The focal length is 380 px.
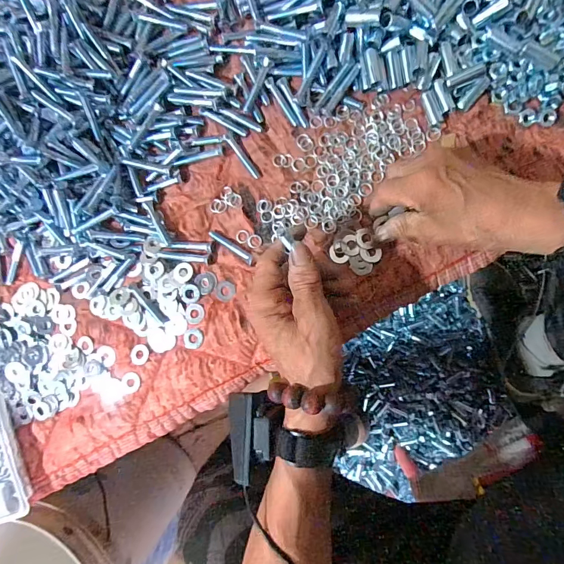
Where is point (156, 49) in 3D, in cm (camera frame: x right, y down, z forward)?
(-13.3, -24.6, 40.6)

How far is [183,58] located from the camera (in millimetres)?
405

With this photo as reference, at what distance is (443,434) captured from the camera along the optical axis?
0.735 m

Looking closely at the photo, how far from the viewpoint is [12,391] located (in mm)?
427

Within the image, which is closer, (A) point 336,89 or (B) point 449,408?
(A) point 336,89

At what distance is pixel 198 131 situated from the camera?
0.410 metres

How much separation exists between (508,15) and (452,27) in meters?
0.047

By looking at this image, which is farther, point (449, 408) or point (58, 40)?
point (449, 408)

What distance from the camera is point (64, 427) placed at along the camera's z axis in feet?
1.393

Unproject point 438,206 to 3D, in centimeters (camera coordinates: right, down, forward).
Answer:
(12.6, -6.1, 30.9)

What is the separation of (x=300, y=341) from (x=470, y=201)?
0.170 metres

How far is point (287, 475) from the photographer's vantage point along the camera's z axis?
0.973 ft

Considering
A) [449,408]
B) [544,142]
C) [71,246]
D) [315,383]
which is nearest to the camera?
[315,383]

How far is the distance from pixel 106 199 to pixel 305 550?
37.5 centimetres

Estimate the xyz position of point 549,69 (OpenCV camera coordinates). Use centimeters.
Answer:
(24.7, -19.6, 35.5)

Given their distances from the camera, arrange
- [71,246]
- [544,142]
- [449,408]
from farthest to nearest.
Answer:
[449,408] → [71,246] → [544,142]

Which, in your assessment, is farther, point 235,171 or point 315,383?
point 235,171

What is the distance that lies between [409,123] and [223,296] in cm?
26.0

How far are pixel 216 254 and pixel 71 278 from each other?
6.58 inches

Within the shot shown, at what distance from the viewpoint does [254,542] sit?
30.8 centimetres

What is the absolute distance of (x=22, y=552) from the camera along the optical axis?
640mm

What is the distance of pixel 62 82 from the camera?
15.28 inches

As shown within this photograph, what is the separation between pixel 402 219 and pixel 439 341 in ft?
1.474
